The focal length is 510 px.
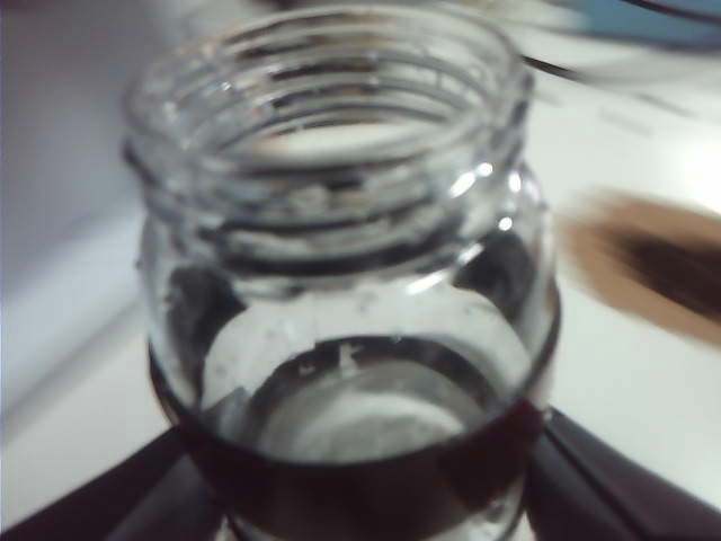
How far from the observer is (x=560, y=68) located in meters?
0.387

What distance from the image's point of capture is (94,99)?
0.233m

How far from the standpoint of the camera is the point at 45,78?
0.212 meters

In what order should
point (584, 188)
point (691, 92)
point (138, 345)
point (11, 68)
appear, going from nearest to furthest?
point (11, 68), point (138, 345), point (584, 188), point (691, 92)

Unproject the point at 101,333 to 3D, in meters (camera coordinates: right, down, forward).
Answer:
(-0.122, 0.028, 0.233)

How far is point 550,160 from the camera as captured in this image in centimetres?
30.3

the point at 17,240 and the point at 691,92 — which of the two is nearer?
the point at 17,240

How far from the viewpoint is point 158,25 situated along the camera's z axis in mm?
234

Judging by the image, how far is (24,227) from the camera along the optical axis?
0.227m

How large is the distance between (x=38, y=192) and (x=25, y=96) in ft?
0.135

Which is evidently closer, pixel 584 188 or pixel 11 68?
pixel 11 68

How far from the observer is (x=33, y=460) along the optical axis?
0.208 meters

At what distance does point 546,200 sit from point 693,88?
0.157m

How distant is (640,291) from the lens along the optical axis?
224 millimetres

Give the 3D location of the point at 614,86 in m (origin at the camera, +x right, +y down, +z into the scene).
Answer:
(0.169, -0.128, 0.355)

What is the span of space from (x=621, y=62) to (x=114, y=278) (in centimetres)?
37.2

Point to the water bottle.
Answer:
(348, 282)
